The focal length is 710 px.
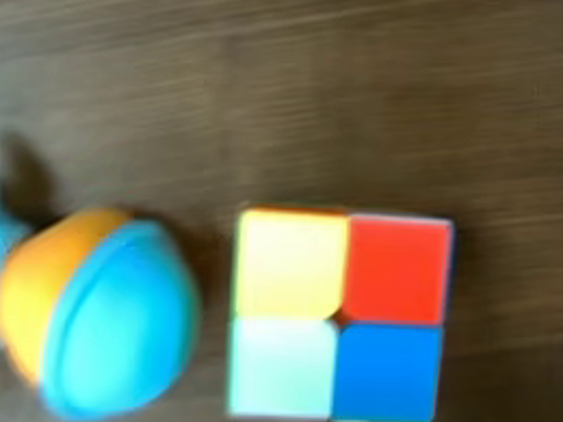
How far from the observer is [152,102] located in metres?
0.209

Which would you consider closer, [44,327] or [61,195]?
[44,327]

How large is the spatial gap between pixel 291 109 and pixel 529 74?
2.84 inches

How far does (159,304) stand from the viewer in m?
0.170

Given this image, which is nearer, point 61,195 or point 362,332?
point 362,332

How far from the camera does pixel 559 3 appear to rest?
0.212 m

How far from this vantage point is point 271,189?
21.2 cm

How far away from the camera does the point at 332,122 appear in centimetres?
21.1

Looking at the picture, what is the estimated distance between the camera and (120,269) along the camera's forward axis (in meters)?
0.166

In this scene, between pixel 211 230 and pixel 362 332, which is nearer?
pixel 362 332

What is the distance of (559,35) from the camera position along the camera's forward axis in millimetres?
213

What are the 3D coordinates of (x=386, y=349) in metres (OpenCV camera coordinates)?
(0.025, 0.033, 0.165)

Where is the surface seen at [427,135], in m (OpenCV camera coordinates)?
(0.044, -0.022, 0.212)

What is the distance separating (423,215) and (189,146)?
73 mm

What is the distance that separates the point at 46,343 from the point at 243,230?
0.052 m

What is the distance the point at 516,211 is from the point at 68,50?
142mm

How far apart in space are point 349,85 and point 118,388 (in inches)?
4.27

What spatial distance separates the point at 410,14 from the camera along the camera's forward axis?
0.210 m

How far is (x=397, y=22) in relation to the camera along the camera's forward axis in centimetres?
21.0

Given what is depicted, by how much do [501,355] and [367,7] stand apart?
0.373 feet

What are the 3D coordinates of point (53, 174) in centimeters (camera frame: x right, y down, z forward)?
(-6.8, -1.1, 20.9)
